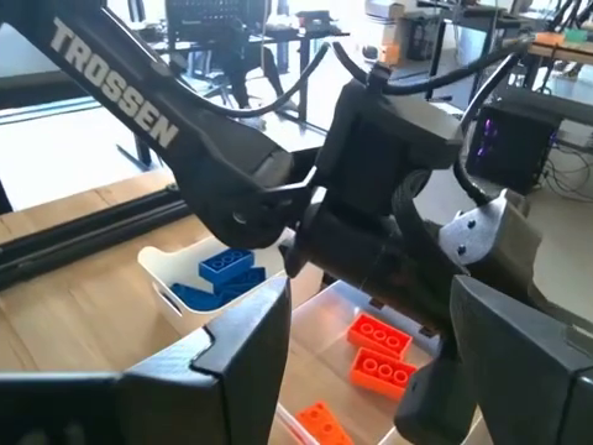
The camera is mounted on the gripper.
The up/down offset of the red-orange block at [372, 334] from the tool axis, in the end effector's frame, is 0.219 m down.
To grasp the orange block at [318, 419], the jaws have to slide left.
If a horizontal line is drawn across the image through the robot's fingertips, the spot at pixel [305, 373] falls below it.
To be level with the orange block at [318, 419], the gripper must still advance 0.178 m.
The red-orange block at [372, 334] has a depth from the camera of 0.449 m.
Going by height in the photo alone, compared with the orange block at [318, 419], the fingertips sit higher.
